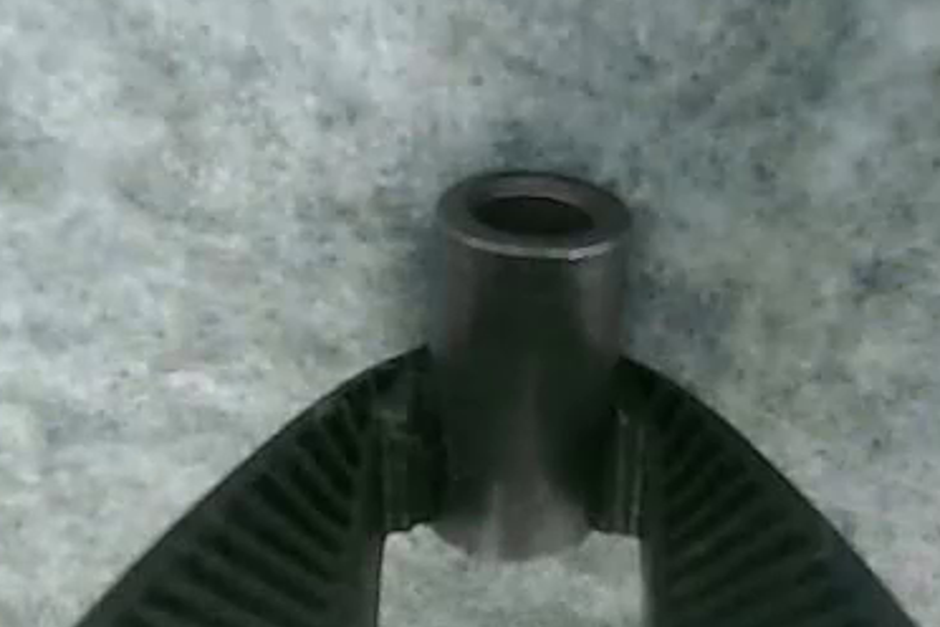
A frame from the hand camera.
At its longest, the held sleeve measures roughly 3.8 centimeters.
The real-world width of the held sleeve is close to 1.7 centimeters.
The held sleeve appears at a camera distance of 9.9 centimeters.
